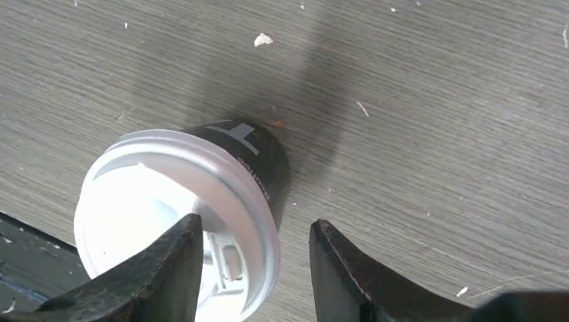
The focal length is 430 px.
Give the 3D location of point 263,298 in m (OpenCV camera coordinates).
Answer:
(-0.008, 0.054, 0.166)

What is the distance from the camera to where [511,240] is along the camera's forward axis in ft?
0.776

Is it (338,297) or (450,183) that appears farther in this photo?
(450,183)

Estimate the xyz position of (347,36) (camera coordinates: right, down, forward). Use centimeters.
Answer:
(3.2, -6.3, 22.1)

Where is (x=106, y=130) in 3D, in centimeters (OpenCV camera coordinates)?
(-11.6, -2.0, 27.2)

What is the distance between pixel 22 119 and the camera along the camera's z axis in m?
0.285

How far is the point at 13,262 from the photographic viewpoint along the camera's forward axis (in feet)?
1.095

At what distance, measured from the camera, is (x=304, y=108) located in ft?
0.782

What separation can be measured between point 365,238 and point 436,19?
0.413 ft

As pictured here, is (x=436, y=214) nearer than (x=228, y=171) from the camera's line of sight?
No

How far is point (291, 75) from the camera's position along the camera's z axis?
0.234 metres

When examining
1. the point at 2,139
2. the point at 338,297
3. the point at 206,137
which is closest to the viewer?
the point at 338,297

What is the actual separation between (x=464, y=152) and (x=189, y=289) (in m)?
0.167

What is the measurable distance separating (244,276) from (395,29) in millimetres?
142

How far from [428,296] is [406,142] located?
0.160 meters

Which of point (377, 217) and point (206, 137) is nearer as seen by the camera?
point (206, 137)

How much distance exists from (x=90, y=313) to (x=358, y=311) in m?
0.044

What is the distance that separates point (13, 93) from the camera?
27.9cm

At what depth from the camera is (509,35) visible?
20.5cm

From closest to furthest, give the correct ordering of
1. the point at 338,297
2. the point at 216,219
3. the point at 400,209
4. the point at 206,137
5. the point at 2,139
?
the point at 338,297 < the point at 216,219 < the point at 206,137 < the point at 400,209 < the point at 2,139

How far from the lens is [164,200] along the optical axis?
0.150 meters

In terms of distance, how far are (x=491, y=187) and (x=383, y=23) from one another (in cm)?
10.3

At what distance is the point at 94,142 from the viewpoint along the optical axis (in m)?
0.278
